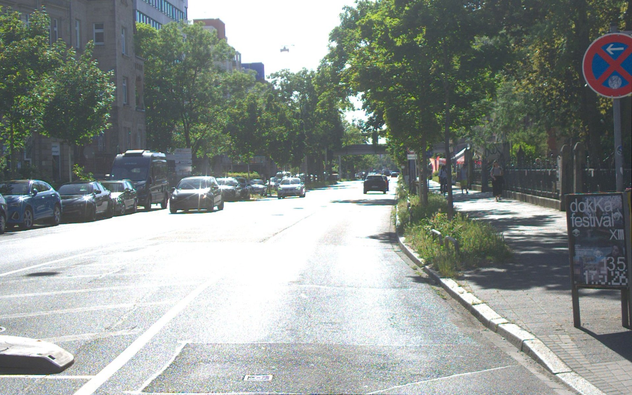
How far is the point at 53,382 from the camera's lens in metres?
8.33

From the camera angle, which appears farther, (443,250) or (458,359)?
(443,250)

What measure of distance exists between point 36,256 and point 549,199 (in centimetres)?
2277

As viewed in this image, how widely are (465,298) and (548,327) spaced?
3.57m

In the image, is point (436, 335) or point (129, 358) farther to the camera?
point (436, 335)

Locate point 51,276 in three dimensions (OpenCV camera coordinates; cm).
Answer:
(-383, 121, 1646)

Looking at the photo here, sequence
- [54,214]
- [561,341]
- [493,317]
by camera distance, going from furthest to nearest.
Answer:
1. [54,214]
2. [493,317]
3. [561,341]

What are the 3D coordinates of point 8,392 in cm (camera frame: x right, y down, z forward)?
(-216, 140, 799)

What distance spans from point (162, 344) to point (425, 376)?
2.73 meters

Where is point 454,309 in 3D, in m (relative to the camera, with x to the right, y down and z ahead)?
(1.66, 1.35, 13.31)

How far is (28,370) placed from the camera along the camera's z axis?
28.9ft

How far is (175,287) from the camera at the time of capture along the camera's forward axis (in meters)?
15.1

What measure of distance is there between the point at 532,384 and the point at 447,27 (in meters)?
14.3

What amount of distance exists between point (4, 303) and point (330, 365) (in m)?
5.43

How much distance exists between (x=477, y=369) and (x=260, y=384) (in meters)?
1.87

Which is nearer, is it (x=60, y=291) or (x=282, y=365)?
(x=282, y=365)

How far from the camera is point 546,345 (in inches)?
388

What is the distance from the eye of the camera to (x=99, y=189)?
43065mm

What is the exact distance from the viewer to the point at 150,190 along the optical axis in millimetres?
50137

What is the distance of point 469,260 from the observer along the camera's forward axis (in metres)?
17.2

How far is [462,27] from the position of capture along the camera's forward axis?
2207cm

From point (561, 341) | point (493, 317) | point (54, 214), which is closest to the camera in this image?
point (561, 341)

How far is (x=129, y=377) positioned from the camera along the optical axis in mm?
8531
